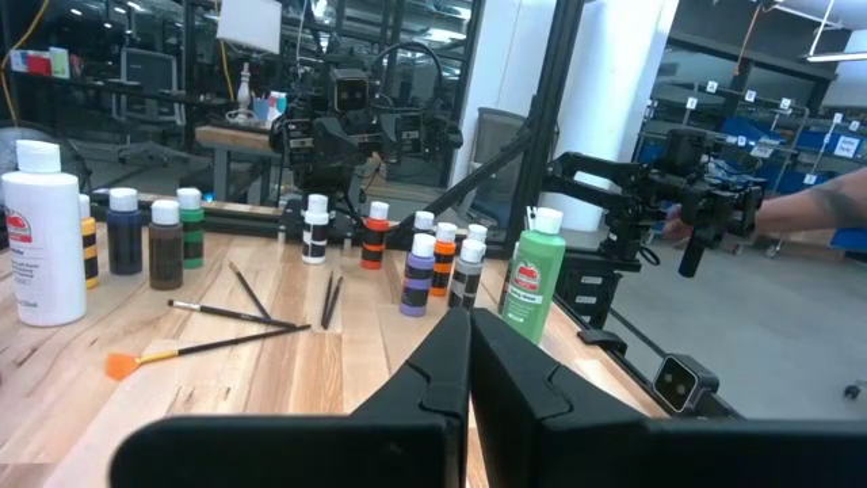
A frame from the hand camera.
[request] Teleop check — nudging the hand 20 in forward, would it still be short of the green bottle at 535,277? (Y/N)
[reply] N
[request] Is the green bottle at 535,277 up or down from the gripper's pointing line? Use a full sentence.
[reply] For pointing at the green bottle at 535,277, the required vertical shift in the gripper frame is down.
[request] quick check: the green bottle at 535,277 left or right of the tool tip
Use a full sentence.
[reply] Aligning the TCP with the green bottle at 535,277 requires a shift to the right.
